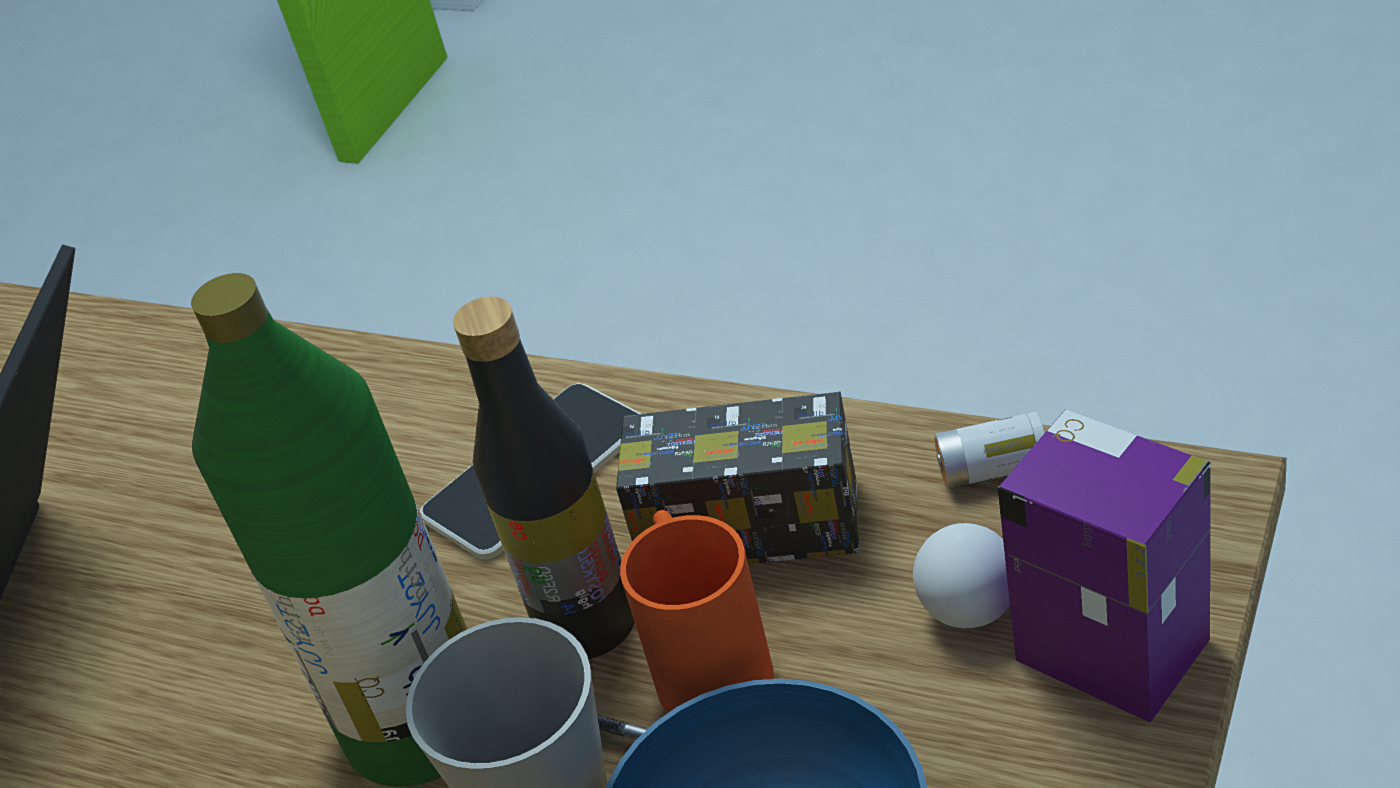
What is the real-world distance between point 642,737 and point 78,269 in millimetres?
2024

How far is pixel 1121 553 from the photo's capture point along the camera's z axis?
2.814ft

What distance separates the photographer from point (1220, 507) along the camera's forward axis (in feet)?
3.378

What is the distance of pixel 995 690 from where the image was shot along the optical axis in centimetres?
96.4

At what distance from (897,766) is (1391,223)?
5.213 feet

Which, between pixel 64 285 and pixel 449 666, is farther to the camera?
pixel 64 285

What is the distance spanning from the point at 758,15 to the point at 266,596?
6.934ft

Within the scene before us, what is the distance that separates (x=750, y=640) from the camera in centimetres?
95.5

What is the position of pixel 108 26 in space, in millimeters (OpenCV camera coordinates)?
(-1059, -658, 3264)

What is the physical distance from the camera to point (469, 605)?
3.543ft

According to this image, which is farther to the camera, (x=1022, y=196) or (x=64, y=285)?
(x=1022, y=196)

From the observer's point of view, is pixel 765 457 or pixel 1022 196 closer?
pixel 765 457

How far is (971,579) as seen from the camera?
961 millimetres

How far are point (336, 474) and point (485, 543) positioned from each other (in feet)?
0.873

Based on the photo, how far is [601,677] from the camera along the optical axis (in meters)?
1.020

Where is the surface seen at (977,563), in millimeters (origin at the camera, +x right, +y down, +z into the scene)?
(146, 89, 962)

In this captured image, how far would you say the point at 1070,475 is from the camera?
885 mm
